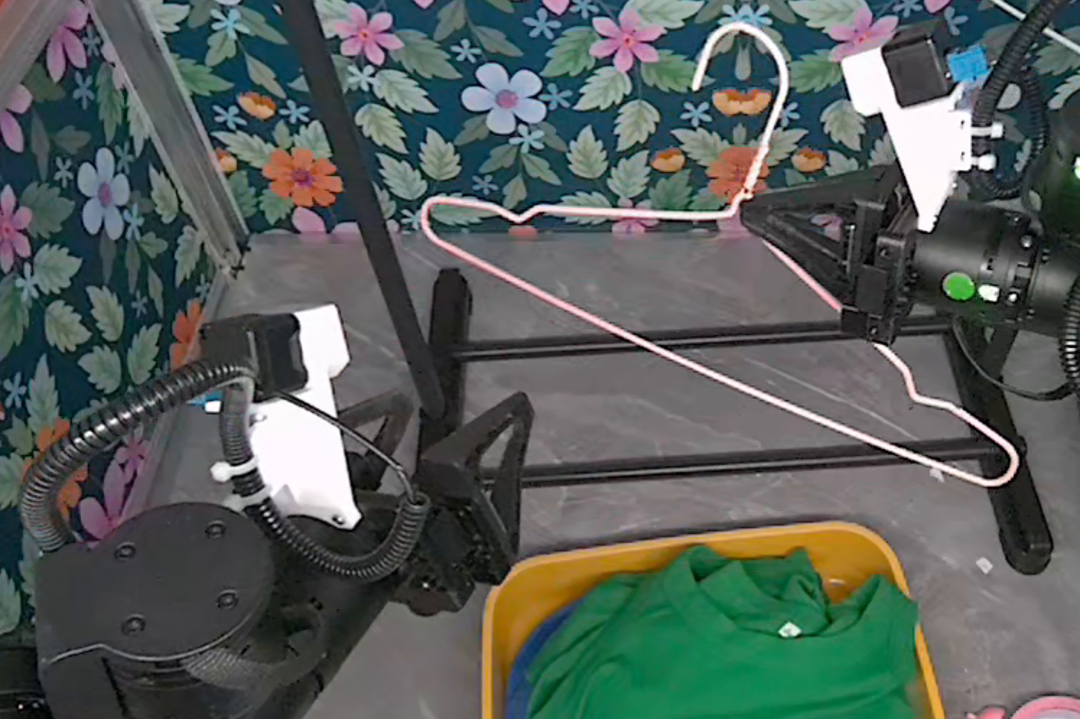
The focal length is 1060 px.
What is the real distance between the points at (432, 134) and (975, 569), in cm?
71.8
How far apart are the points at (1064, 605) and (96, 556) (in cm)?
82.6
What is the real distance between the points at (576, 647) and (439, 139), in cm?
60.1
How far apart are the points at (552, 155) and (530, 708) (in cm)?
61.6
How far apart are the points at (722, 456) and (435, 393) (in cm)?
28.4
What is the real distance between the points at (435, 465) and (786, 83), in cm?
25.4
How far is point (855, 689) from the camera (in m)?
0.784
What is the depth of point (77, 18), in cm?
99.3
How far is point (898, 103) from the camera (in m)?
0.495
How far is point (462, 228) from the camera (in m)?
1.256
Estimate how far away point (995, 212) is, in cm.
52.0
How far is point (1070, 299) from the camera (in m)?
0.473
